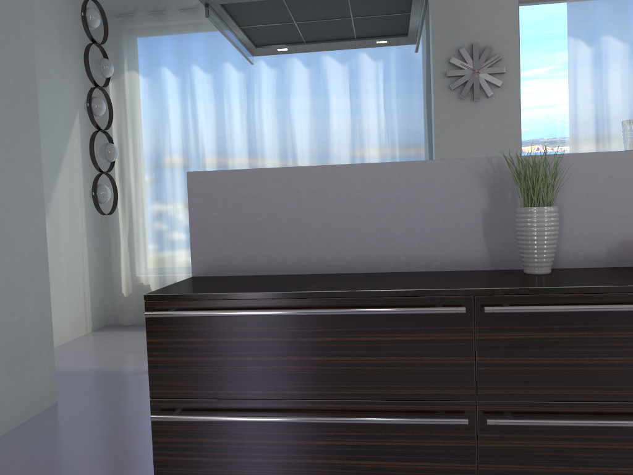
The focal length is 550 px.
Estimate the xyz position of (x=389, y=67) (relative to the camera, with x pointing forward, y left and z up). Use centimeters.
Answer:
(508, -68, 158)

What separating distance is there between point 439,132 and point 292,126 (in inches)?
54.2

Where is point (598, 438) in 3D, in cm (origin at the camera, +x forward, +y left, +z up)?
(171, -88, -63)

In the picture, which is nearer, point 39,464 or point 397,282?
point 397,282

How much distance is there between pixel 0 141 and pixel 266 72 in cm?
278

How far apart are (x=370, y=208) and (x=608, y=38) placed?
3.87 meters

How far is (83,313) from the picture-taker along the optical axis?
17.1 feet

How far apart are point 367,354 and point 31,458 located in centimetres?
183

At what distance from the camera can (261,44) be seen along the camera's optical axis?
3.04m

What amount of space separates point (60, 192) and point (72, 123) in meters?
0.70

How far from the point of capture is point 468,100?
4918mm

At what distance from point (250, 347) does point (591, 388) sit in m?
1.09

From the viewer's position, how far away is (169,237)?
5.45m

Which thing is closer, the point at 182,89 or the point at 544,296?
the point at 544,296

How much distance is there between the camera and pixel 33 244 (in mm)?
3173

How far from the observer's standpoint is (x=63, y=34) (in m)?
5.05

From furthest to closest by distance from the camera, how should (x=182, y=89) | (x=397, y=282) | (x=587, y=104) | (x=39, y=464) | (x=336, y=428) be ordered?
(x=182, y=89) → (x=587, y=104) → (x=39, y=464) → (x=397, y=282) → (x=336, y=428)

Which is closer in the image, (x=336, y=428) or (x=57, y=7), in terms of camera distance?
(x=336, y=428)

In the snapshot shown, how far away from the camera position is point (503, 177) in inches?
84.9

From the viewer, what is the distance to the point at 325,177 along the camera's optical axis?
2.25 meters

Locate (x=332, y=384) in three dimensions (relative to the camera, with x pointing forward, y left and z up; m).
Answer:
(1.81, -0.05, -0.48)

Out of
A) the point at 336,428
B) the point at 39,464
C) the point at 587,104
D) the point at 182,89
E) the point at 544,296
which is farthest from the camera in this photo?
the point at 182,89

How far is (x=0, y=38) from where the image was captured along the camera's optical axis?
2.96 meters
